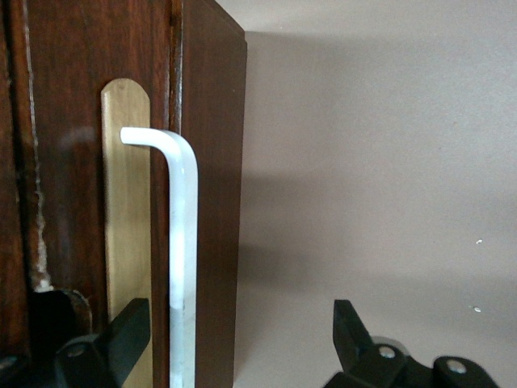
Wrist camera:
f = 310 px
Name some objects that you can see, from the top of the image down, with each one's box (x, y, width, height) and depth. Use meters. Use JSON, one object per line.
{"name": "brown wooden door", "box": [0, 0, 246, 388], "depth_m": 0.178}
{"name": "white door handle", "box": [120, 127, 78, 261], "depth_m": 0.133}

